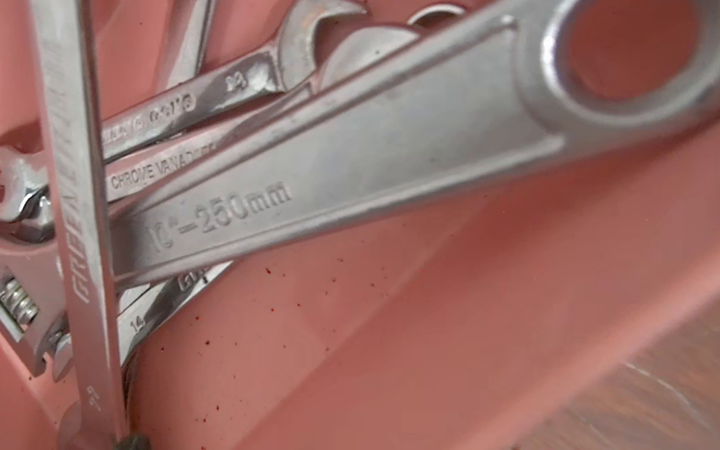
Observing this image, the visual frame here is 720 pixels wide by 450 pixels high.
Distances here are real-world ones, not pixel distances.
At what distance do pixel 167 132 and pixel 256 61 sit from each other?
1.36 inches

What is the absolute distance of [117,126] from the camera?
0.133 meters

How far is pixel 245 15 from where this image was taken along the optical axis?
13.5cm

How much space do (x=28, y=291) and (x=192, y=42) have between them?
0.098m

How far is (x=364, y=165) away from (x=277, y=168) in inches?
0.67

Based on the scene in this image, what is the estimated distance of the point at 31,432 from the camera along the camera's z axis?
0.537 ft

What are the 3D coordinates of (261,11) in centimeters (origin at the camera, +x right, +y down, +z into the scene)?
(-3.1, -6.1, 13.4)

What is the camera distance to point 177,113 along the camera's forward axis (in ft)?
0.420

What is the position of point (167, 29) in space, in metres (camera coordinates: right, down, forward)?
(-0.061, -0.058, 0.133)

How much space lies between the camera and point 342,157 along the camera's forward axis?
0.083 m

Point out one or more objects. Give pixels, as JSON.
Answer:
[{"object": "big adjustable wrench", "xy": [396, 107]}, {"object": "long slim wrench", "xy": [67, 87]}]

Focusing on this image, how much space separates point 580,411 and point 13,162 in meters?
0.190

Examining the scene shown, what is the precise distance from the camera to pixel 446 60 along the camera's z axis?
75 mm

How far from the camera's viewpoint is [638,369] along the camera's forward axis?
0.438 ft

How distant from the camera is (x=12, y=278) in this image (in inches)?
5.48
